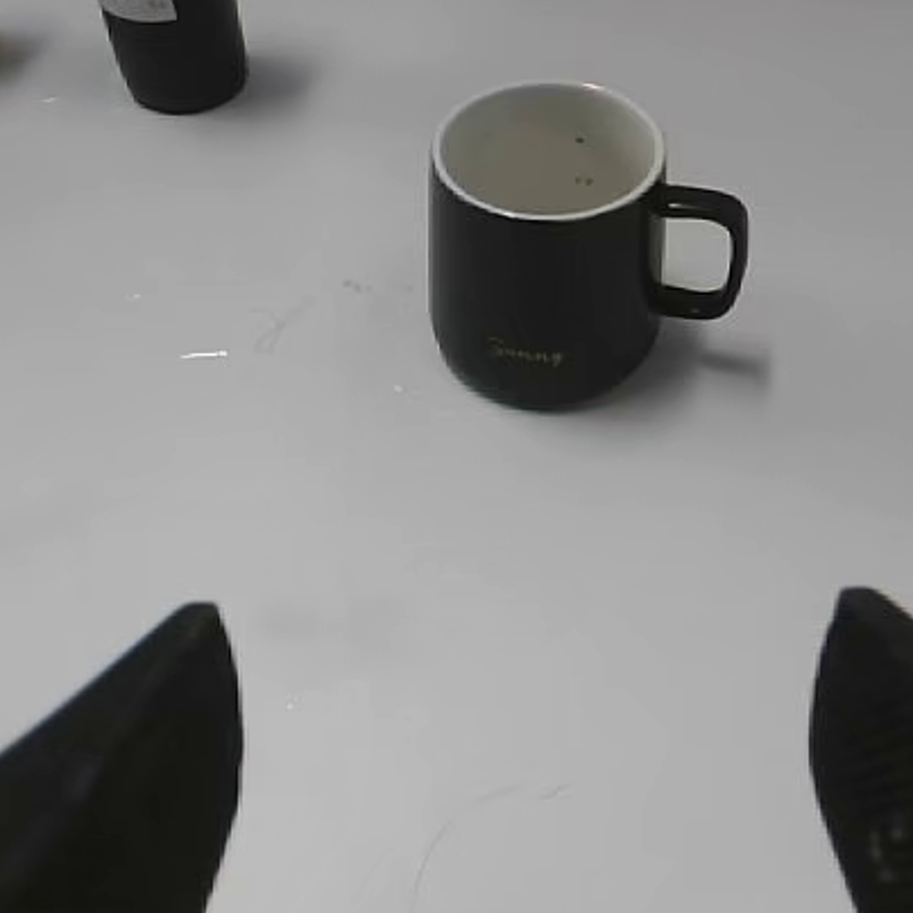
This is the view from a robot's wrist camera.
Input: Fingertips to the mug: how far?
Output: roughly 0.263 m
